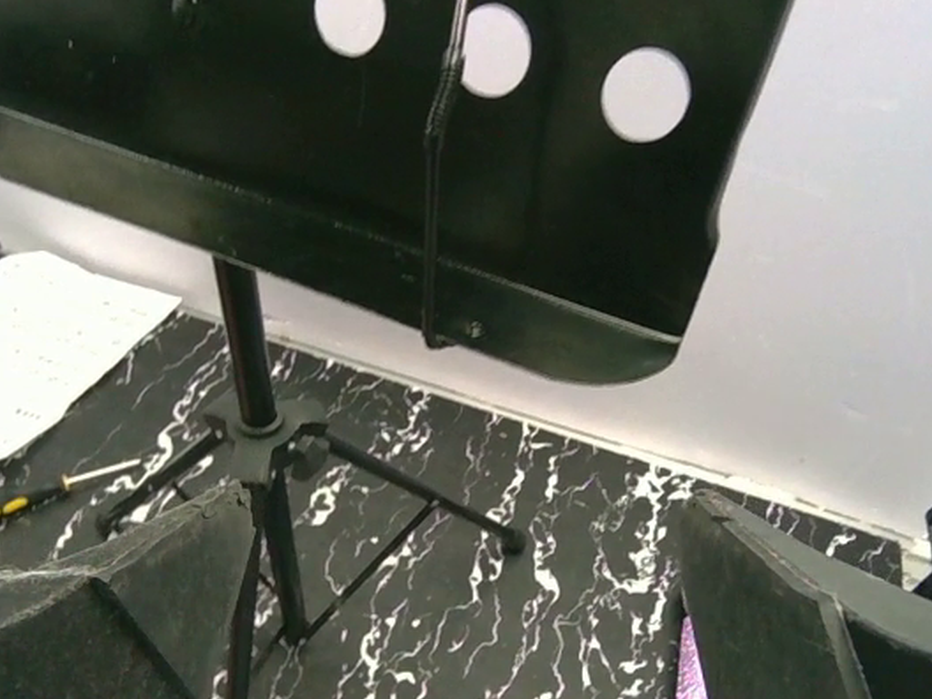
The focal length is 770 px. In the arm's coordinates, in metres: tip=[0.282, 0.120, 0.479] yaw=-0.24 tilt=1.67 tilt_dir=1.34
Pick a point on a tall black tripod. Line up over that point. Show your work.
Tall black tripod: at (276, 431)
Spot straight below the gripper: below the picture
Gap right in the picture ≈ -0.096 m
Gap up in the picture ≈ 0.201 m
Picture right, in the arm's axes = (cos(yaw), sin(yaw)) = (cos(-0.24), sin(-0.24)) = (0.971, -0.238)
Picture up, in the arm's axes = (-sin(yaw), cos(yaw)) = (0.238, 0.971)
Move = gap right × picture right + gap up × picture up = -0.096 × (0.971, -0.238) + 0.201 × (0.238, 0.971) = (-0.045, 0.218) m
Goal = tip + move = (0.282, 0.120) + (-0.045, 0.218) = (0.237, 0.338) m
Length of the move = √((-0.045)² + 0.218²) = 0.223 m
Lined up before the move (within 0.02 m)? 0.223 ≥ 0.02, so no
